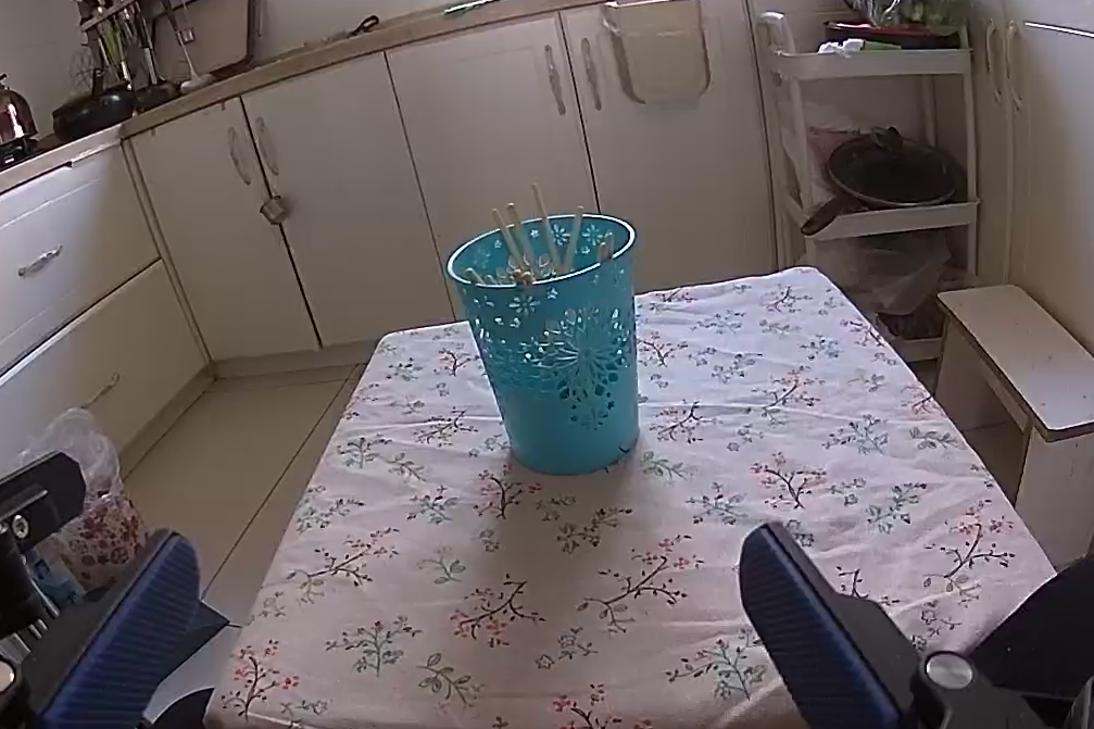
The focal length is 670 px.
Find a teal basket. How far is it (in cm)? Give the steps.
Location: (557, 340)
Edges: (482, 361), (634, 336)
Span in the image = √((634 - 482)² + (361 - 336)²) = 154 px
True span ≈ 10.4 cm
Distance = focal length × true span / span in the image = 670 × 10.4 / 154 = 45.2 cm
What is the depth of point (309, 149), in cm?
141.1
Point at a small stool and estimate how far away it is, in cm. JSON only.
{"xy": [1016, 379], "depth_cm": 63.1}
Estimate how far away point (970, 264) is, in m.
0.978
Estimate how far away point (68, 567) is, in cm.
99.0
